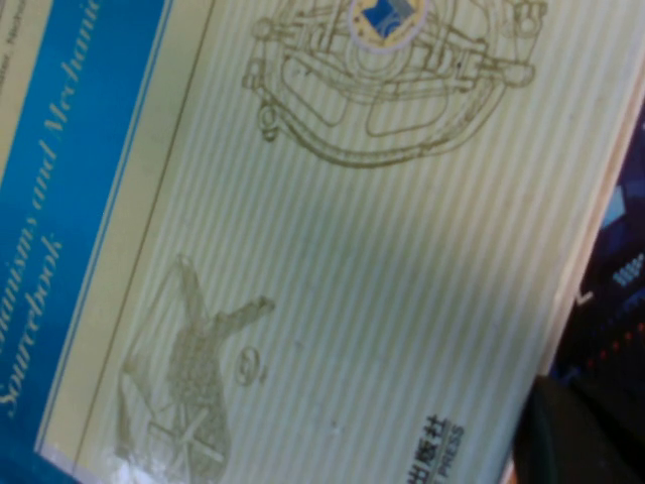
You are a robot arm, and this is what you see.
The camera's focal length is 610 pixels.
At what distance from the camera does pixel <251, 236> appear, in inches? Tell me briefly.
The z-distance from the camera to pixel <251, 236> is 5.4 in.
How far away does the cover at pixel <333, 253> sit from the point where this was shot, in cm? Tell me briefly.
Seen from the camera, the cover at pixel <333, 253> lies at a depth of 12.9 cm.
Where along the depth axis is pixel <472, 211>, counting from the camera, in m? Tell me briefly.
The range from the camera to pixel <472, 211> is 0.117 m.
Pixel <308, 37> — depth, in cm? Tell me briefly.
Seen from the camera, pixel <308, 37> lies at a depth of 13.4 cm.
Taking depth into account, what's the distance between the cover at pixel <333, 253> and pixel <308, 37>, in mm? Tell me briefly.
The cover at pixel <333, 253> and pixel <308, 37> sit about 48 mm from each other.
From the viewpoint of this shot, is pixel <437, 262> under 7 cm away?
no
